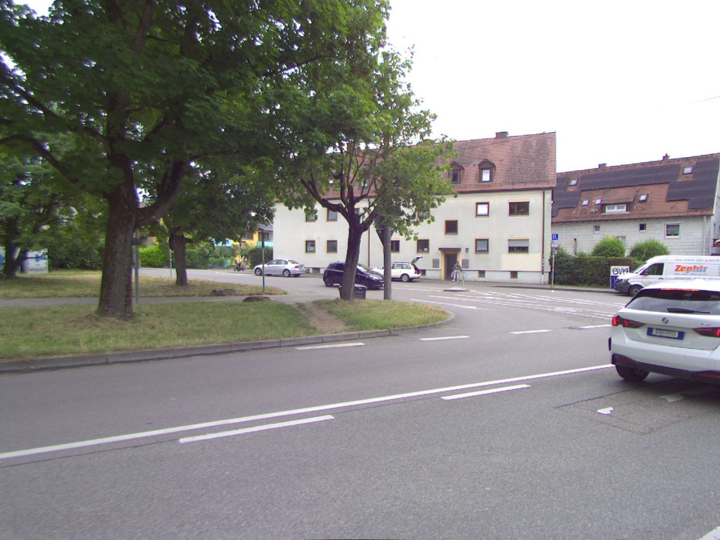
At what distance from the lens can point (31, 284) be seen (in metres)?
18.5

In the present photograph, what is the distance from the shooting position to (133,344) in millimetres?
7417

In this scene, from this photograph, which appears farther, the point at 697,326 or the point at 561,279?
the point at 561,279

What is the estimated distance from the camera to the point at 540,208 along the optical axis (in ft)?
110

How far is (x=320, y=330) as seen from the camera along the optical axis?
9.80m

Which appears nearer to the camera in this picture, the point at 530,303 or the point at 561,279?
the point at 530,303

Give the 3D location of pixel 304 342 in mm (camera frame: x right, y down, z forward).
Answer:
(-1111, 1404, 8926)

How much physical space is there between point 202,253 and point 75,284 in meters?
33.1

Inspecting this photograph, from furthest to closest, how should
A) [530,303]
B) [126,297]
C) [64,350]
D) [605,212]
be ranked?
[605,212] > [530,303] > [126,297] > [64,350]

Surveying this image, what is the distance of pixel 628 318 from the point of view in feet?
18.6

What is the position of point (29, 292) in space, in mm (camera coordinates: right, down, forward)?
(-12114, 781, 16195)

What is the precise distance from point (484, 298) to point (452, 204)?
17.1 metres

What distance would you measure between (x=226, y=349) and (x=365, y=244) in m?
31.2

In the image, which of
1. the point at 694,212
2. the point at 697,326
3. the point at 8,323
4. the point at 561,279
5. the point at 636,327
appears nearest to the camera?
the point at 697,326

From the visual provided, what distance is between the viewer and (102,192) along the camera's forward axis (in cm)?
907

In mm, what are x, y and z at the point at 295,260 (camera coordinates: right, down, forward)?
(-5253, -754, 36008)

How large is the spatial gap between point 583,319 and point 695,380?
31.0 feet

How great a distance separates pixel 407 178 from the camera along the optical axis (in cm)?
1232

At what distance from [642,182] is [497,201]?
18.9m

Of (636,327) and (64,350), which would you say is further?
(64,350)

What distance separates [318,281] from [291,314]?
627 inches

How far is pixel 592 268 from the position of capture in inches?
1275

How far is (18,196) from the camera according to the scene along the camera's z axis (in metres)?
19.9
